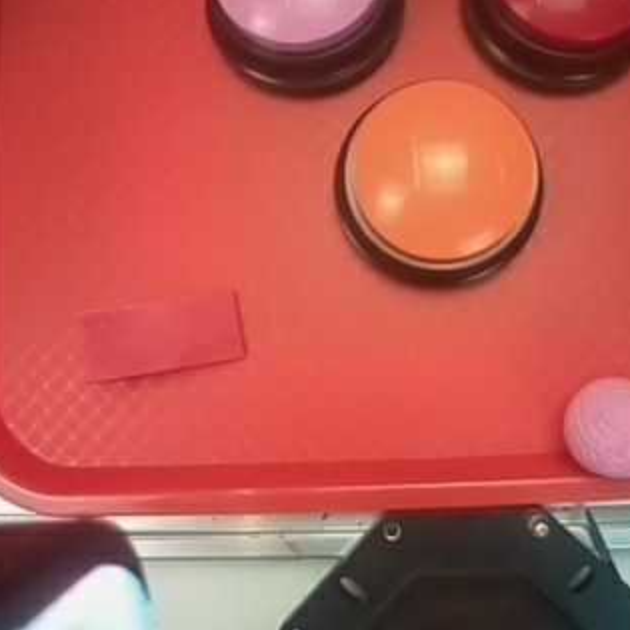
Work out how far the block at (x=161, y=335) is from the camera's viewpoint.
I'd estimate 29.2 centimeters.

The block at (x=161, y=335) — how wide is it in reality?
Maybe 3.2 centimeters.

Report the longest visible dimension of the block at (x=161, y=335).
Around 7.2 centimeters, longest side.

